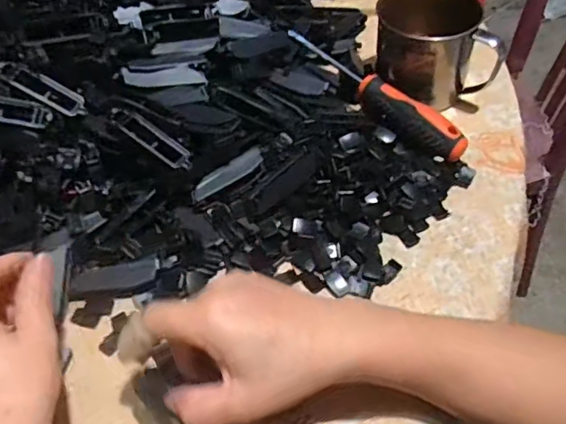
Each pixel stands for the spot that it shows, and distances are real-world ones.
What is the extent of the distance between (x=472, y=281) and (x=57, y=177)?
32.8 centimetres

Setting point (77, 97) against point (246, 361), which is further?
point (77, 97)

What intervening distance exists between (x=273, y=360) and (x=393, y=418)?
109 mm

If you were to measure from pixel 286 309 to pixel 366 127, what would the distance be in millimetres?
232

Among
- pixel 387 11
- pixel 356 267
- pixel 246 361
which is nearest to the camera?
pixel 246 361

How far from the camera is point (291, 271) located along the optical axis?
1.373 feet

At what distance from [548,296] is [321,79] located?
880 mm

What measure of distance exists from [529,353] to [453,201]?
143 millimetres

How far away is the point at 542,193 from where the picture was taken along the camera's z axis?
0.893m

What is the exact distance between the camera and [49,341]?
30.8 cm

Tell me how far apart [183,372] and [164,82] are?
0.233 meters

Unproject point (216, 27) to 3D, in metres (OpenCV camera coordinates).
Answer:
(-0.058, -0.165, 0.474)

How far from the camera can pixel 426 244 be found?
0.425 metres

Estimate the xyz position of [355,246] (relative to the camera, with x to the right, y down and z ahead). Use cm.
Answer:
(5.6, 2.6, 41.9)

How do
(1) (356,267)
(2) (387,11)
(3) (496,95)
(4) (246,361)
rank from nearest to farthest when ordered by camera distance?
(4) (246,361) → (1) (356,267) → (2) (387,11) → (3) (496,95)

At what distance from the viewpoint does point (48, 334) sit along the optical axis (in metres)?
0.310

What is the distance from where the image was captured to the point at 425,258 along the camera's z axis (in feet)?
1.370

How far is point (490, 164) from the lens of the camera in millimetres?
468

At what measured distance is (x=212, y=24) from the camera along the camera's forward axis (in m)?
0.473

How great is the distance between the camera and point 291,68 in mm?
521

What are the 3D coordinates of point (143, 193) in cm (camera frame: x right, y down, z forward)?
(-11.2, -1.6, 44.1)

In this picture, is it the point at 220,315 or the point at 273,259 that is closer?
the point at 220,315

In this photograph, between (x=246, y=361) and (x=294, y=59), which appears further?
(x=294, y=59)
